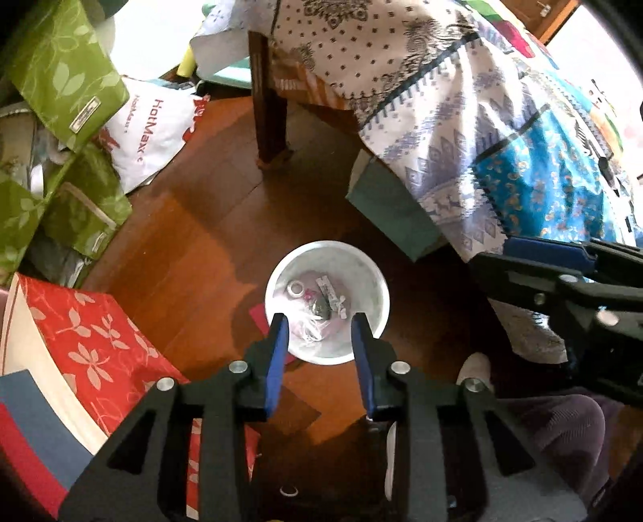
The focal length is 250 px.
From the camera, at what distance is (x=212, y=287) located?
521mm

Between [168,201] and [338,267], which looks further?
[168,201]

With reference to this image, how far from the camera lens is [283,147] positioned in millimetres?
589

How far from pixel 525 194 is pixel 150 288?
71.7cm

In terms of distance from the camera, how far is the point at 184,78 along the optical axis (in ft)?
1.997

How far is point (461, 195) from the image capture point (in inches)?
9.13

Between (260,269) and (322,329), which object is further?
(260,269)

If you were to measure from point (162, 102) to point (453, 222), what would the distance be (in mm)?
673

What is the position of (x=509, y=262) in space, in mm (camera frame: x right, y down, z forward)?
(73, 1, 76)

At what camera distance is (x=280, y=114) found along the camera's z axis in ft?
1.483

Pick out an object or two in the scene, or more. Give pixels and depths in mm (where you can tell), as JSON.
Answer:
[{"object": "white round trash bin", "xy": [378, 289], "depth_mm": 386}, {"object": "dark green box", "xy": [386, 209], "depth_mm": 549}, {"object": "red floral box", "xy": [93, 341]}, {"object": "hanging patterned cloth", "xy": [462, 121], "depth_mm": 184}, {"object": "white HotMax bag", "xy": [149, 129], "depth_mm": 443}, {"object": "table leg", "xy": [269, 105], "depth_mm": 405}]

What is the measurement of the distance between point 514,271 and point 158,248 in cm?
65.5

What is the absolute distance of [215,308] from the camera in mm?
512

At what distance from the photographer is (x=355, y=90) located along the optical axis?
0.217 metres

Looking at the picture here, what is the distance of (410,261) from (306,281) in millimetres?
277

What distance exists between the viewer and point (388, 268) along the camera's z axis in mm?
592

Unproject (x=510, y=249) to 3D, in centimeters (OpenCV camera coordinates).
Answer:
(10.9, -0.6, 11.2)

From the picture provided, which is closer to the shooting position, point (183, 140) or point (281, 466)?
point (281, 466)
